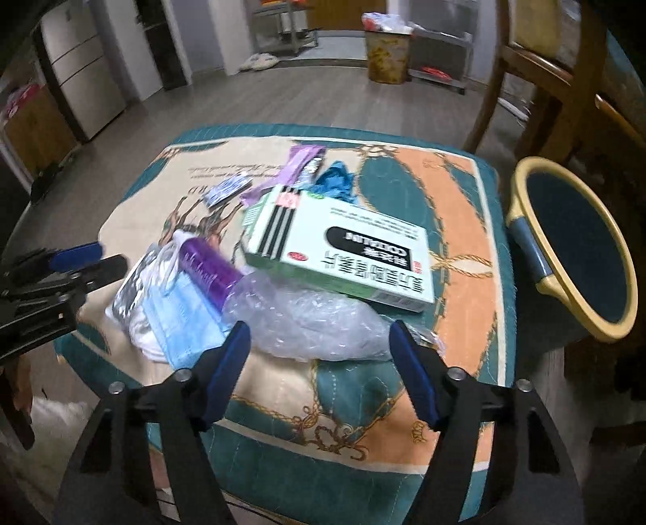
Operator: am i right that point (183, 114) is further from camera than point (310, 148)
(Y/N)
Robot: Y
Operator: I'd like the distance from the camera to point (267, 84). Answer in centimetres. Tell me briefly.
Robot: The camera depth at point (267, 84) is 106.5 centimeters.
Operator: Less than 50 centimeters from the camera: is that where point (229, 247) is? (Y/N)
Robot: Y
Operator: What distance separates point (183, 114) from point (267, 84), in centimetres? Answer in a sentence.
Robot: The segment joining point (183, 114) and point (267, 84) has a length of 49.3 centimeters.
